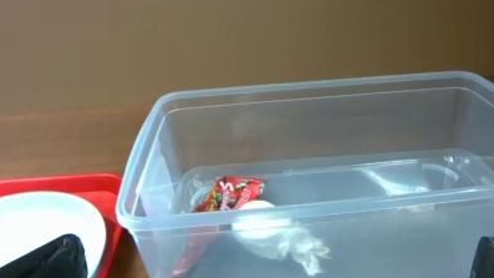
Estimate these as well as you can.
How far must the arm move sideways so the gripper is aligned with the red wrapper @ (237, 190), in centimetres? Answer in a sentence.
In the left-right direction, the red wrapper @ (237, 190) is displaced from the claw by 4 centimetres left.
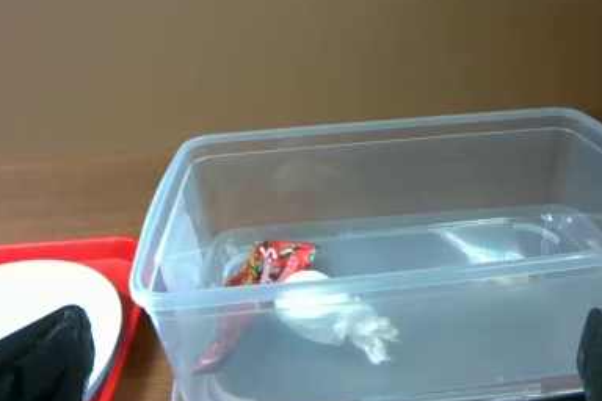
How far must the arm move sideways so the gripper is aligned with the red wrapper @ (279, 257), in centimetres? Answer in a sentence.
In the left-right direction, the red wrapper @ (279, 257) is displaced from the claw by 4 centimetres left.
